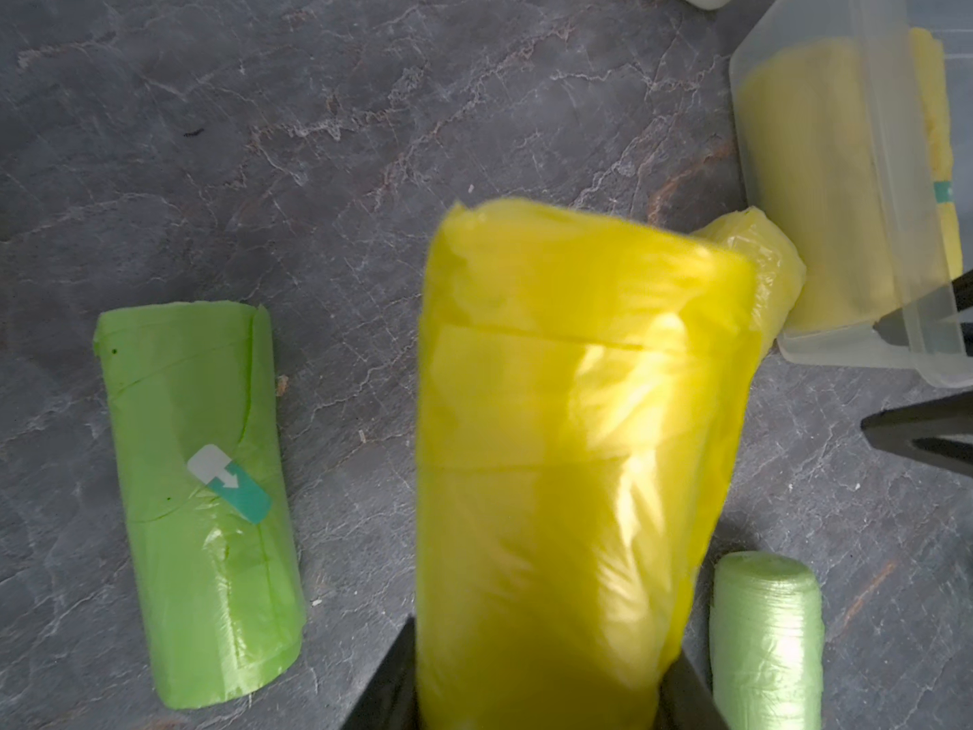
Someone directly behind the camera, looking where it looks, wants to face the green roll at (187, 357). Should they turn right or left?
left
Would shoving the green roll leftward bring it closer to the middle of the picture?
no
